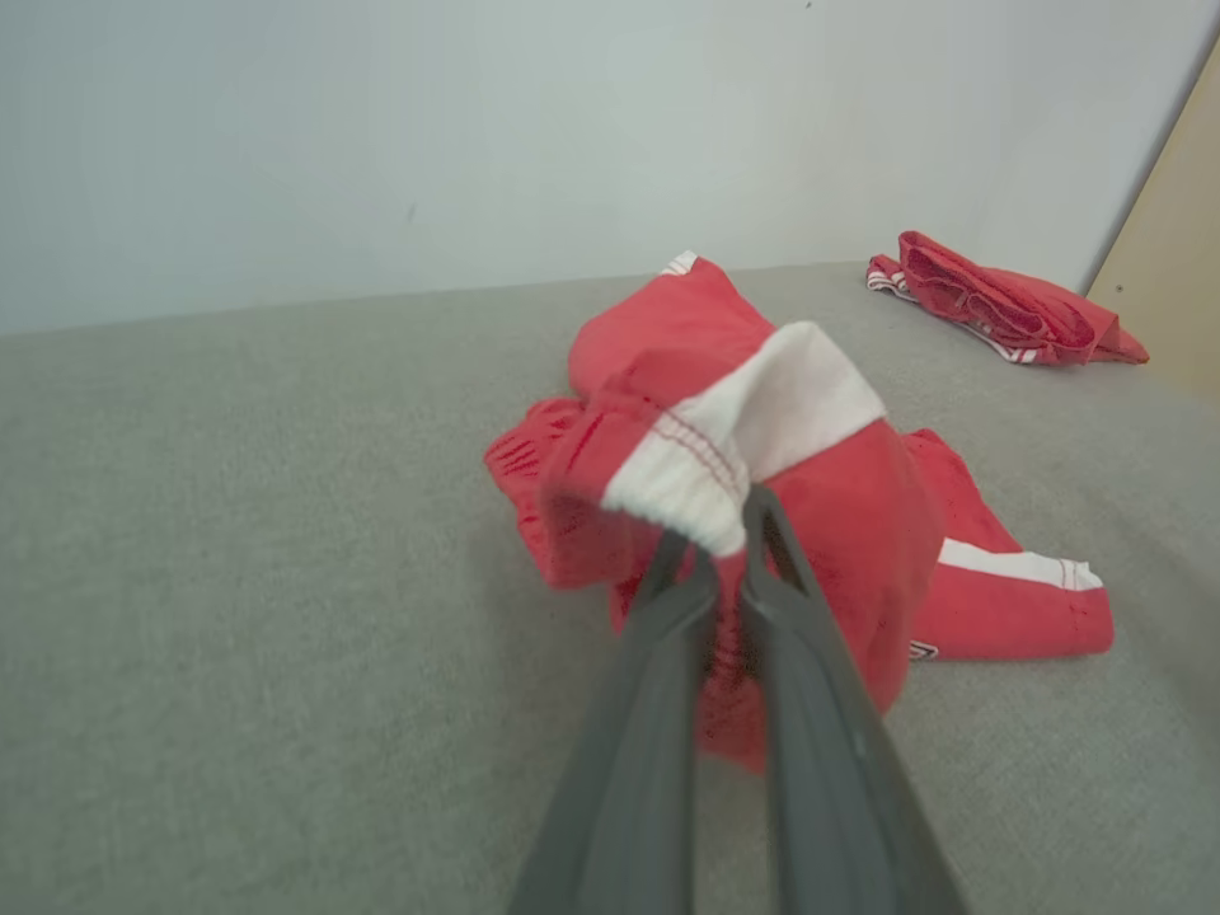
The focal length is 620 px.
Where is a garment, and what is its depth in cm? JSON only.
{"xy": [1022, 313], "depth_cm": 42.0}
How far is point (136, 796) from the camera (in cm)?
12.9
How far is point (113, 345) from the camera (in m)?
0.267
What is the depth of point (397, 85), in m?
0.443
